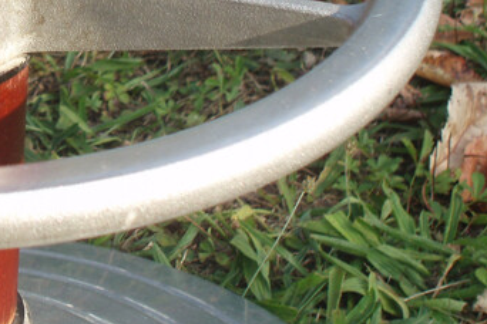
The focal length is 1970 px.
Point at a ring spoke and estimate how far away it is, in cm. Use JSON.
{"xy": [173, 13], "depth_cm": 76.5}
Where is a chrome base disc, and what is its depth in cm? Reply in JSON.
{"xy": [46, 290], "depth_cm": 108.0}
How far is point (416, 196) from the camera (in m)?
1.206
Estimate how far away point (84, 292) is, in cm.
108.2
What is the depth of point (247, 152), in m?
0.639
